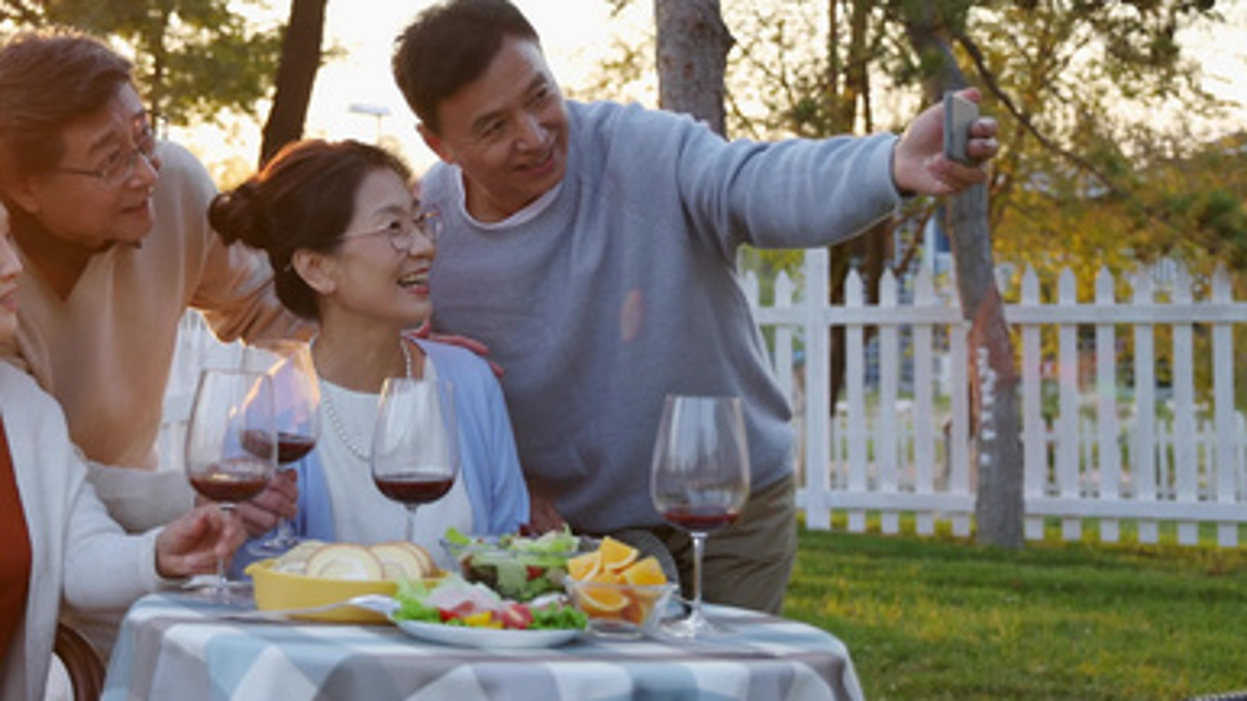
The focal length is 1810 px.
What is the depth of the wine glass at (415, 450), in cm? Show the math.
Endpoints: (414, 377), (414, 542)
Physical size ≈ 22.3 cm
Size in the image = 542 - 377 = 165 px
Distance = focal length * physical size / size in the image = 1810 * 22.3 / 165 = 244.6 cm
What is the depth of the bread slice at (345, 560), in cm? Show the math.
Endpoints: (306, 566), (383, 569)
Physical size ≈ 10.2 cm
Size in the image = sqrt((383 - 306)^2 + (569 - 566)^2) = 77 px
Distance = focal length * physical size / size in the image = 1810 * 10.2 / 77 = 239.8 cm
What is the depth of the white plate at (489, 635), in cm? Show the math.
Endpoints: (397, 627), (578, 638)
Physical size ≈ 21.2 cm
Size in the image = sqrt((578 - 397)^2 + (638 - 627)^2) = 181 px
Distance = focal length * physical size / size in the image = 1810 * 21.2 / 181 = 212.0 cm
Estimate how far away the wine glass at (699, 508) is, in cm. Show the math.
Endpoints: (699, 395), (699, 634)
Physical size ≈ 30.2 cm
Size in the image = 634 - 395 = 239 px
Distance = focal length * physical size / size in the image = 1810 * 30.2 / 239 = 228.7 cm
